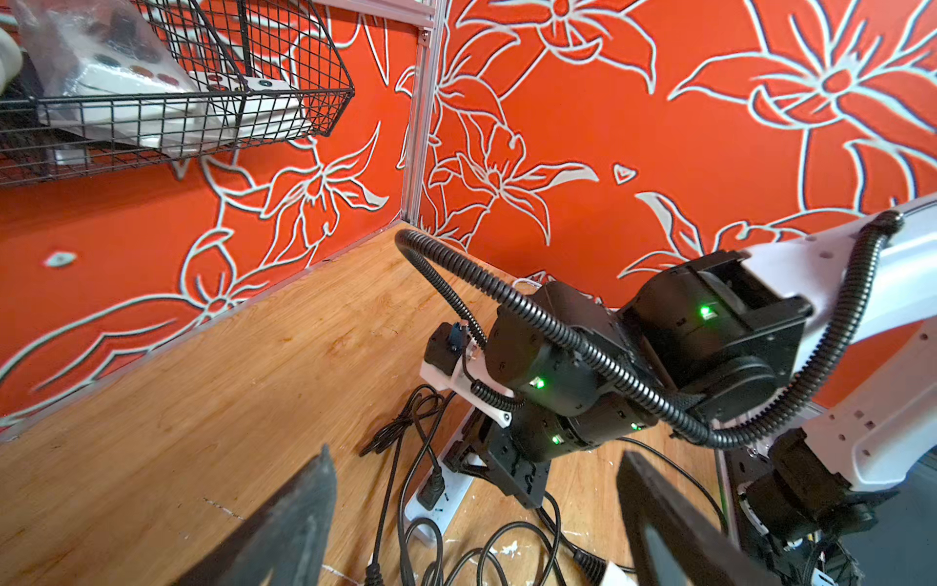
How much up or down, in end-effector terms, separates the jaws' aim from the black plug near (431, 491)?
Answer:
Estimate: 244mm down.
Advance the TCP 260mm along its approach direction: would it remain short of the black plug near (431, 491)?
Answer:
no
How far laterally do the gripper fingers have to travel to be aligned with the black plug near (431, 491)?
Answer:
44mm left.
